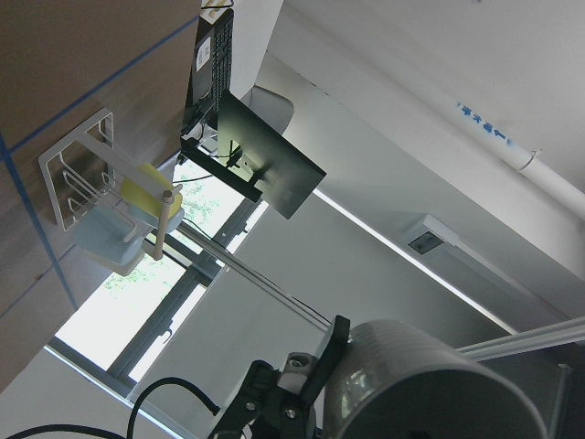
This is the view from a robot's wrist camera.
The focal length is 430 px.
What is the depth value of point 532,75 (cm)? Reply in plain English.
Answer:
The z-distance from the camera to point 532,75 is 239.9 centimeters.
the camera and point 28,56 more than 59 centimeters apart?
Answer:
no
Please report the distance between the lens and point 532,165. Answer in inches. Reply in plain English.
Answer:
Along the camera's viewing axis, point 532,165 is 94.0 inches out.
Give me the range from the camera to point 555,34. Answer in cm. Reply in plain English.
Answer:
From the viewpoint of this photo, point 555,34 is 219.4 centimeters away.
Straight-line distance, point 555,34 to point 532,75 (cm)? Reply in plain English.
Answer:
Taking depth into account, point 555,34 and point 532,75 are 25.1 centimeters apart.
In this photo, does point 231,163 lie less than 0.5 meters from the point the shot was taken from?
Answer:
no
